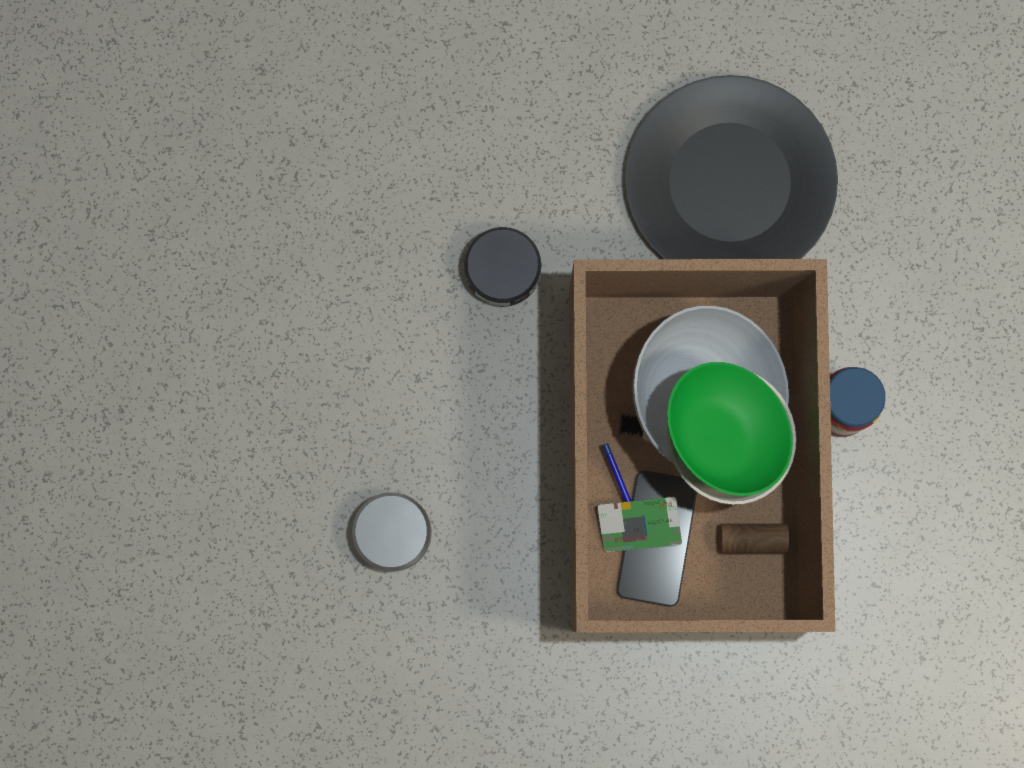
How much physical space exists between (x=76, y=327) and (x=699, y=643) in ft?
2.534

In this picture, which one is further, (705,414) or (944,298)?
(944,298)

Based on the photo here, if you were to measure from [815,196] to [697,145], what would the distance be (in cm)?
14.4

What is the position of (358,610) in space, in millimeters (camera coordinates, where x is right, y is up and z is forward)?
(-168, -248, 2108)

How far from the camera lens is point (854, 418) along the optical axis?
6.659ft

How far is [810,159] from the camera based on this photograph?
2.155 m

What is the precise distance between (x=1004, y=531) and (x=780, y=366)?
12.46 inches

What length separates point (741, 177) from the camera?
2.161 m

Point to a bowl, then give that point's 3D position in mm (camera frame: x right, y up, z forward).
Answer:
(729, 429), at (226, -47, 2007)

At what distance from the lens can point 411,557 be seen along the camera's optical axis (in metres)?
2.080

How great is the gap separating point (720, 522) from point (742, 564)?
2.03 inches

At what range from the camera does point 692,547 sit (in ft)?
6.930

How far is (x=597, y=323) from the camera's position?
2.142m

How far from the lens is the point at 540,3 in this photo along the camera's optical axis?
7.184 feet

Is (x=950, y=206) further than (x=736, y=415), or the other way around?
(x=950, y=206)

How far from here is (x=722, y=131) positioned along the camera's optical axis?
216.7 centimetres

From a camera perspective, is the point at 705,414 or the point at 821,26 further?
the point at 821,26

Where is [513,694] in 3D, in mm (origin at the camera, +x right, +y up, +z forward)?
(2, -338, 2096)

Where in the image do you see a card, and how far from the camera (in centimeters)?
(640, 524), 209.5 centimeters
